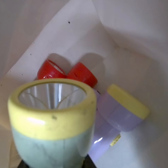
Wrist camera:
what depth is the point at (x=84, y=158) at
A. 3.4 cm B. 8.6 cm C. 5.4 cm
B
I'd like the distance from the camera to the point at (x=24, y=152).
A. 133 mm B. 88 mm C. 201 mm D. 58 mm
D
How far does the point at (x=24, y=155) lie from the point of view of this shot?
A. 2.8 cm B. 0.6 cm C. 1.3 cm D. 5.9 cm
D
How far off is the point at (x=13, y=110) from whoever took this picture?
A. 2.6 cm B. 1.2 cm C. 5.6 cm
C
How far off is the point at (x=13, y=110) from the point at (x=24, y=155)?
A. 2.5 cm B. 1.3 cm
A
